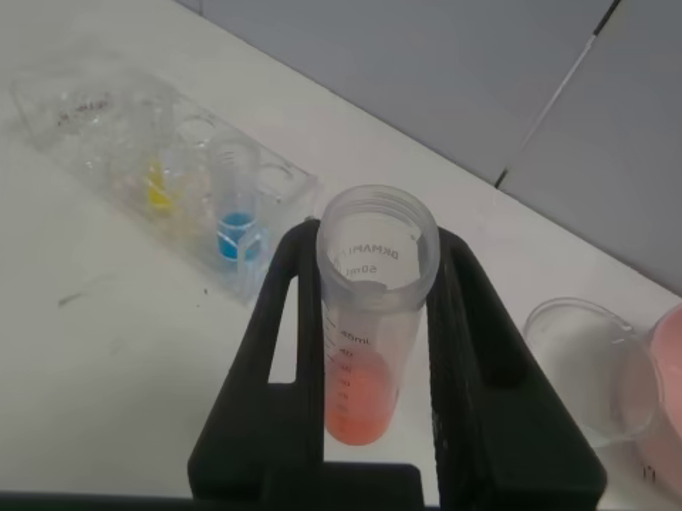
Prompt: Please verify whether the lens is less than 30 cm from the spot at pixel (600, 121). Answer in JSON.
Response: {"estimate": false}

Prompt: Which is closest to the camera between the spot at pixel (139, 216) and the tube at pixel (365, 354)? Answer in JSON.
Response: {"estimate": "tube at pixel (365, 354)"}

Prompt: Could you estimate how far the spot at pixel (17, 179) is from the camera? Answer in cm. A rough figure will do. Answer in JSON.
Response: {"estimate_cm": 39}

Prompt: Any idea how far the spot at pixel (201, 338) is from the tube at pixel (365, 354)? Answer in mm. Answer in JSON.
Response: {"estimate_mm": 231}

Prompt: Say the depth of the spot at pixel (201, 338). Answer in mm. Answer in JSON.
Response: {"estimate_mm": 325}

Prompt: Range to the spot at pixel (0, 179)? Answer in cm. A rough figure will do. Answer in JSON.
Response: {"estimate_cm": 38}

